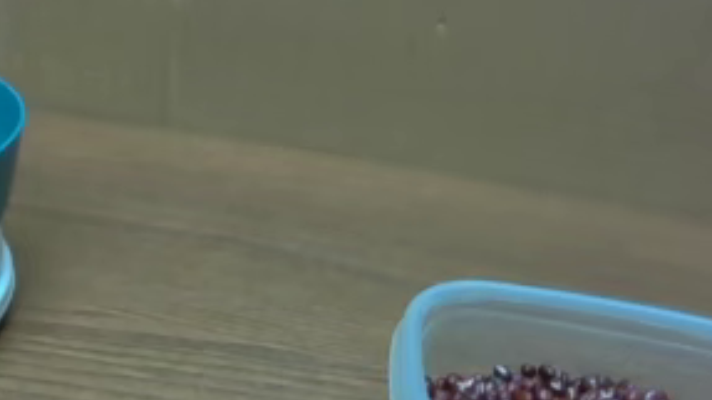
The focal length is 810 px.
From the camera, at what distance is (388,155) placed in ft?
2.06

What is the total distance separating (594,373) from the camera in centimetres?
35.6

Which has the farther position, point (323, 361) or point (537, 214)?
point (537, 214)

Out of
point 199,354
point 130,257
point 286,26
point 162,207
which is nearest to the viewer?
point 199,354

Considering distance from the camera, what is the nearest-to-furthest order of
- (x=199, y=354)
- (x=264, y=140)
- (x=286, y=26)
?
(x=199, y=354)
(x=286, y=26)
(x=264, y=140)

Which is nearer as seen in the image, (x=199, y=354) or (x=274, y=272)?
(x=199, y=354)

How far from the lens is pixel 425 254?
51.9 centimetres

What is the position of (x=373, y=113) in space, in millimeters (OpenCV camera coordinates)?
(11, -65, 613)

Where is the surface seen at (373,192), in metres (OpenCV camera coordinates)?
(0.010, -0.005, 0.584)

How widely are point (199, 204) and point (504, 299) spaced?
0.800 feet

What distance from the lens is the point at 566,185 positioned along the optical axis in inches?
24.75

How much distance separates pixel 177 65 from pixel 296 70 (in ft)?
0.30

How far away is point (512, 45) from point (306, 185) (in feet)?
0.56

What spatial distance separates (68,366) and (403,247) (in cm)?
23.1

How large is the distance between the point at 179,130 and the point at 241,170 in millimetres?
78

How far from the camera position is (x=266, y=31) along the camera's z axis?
59.0cm

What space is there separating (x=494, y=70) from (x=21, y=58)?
0.36 m

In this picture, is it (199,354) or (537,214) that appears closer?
(199,354)

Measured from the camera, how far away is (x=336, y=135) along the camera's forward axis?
62.2 cm

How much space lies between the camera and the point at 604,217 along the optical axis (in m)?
0.61

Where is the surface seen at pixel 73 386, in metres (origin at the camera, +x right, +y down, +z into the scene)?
(-0.128, 0.085, 0.352)

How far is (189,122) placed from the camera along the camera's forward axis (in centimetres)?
62.4

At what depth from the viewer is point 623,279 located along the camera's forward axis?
0.53 metres
